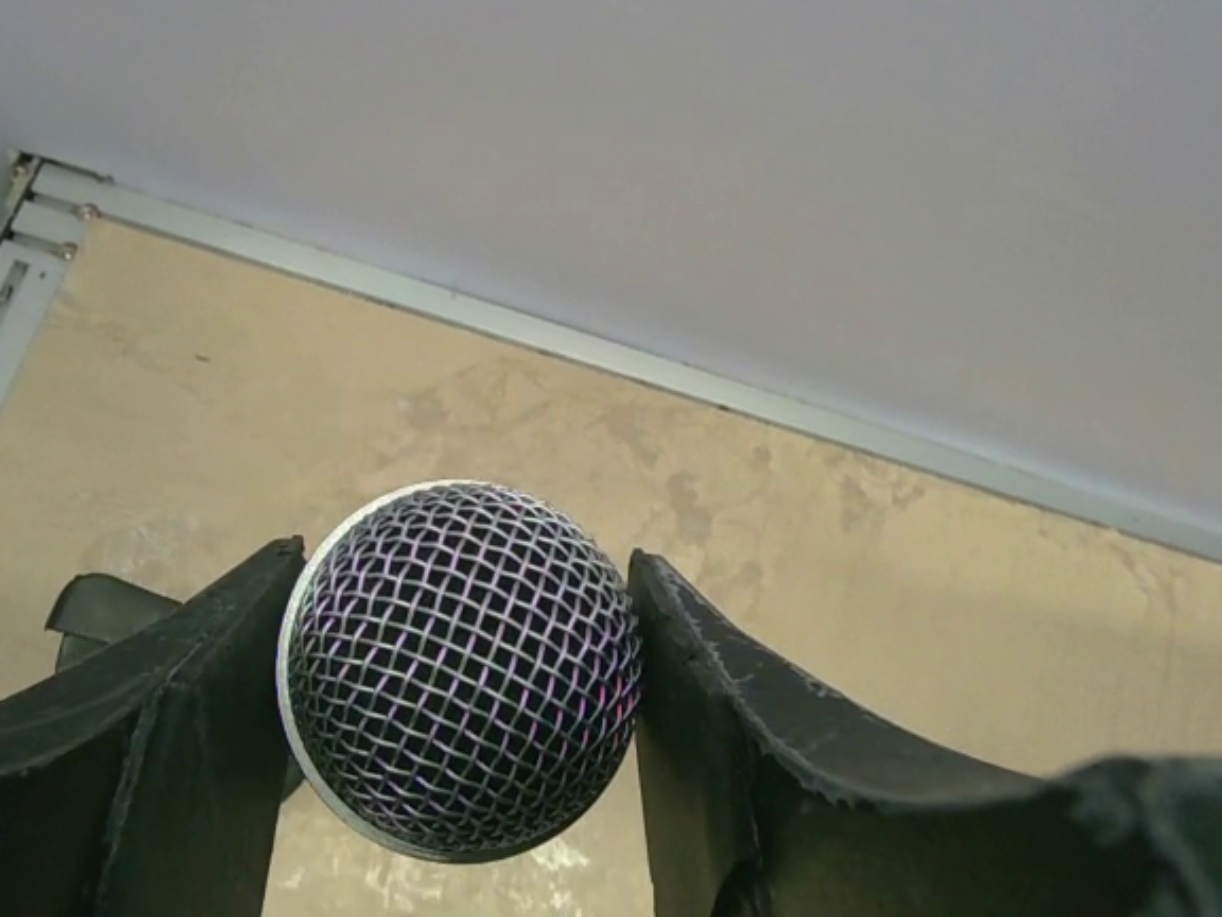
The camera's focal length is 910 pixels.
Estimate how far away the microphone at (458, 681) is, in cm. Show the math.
True size ≈ 5.0 cm
Edge pixels: (458, 480), (458, 862)
Size in the image = 862 − 480 = 382 px
Distance = focal length × true size ÷ size in the image = 910 × 5.0 ÷ 382 = 11.9 cm
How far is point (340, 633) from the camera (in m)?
0.117
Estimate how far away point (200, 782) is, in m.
0.093
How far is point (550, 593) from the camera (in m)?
0.120
